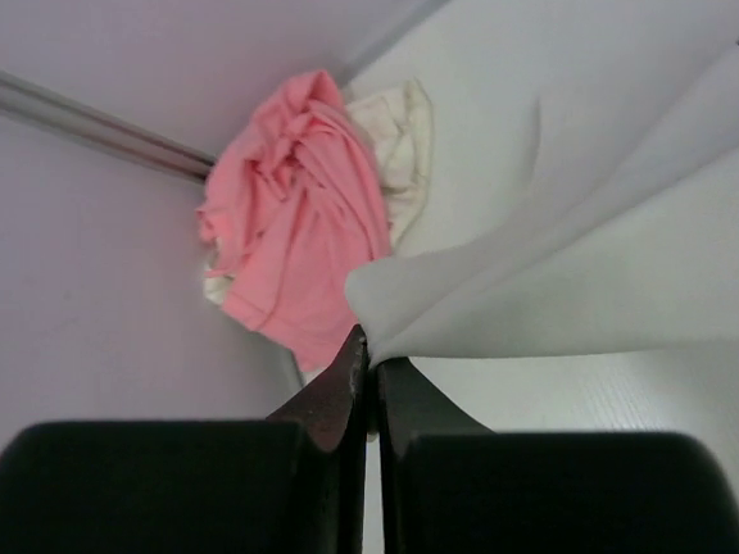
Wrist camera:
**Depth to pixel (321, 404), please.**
3.4 inches.

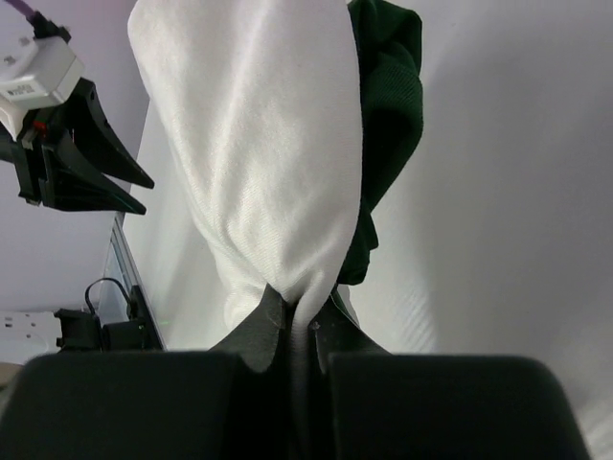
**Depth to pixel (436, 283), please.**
9.2 inches.

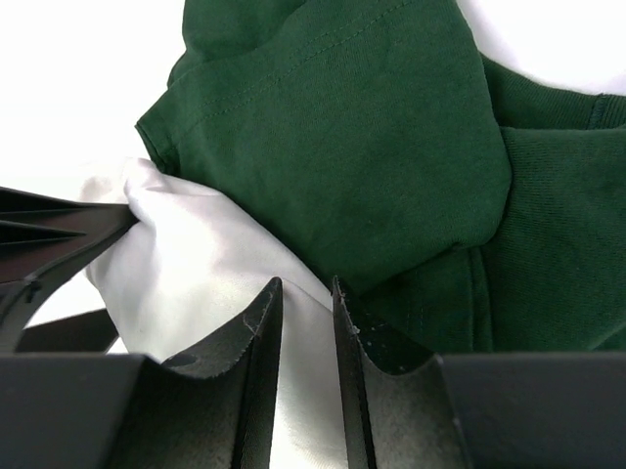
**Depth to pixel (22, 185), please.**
13.9 inches.

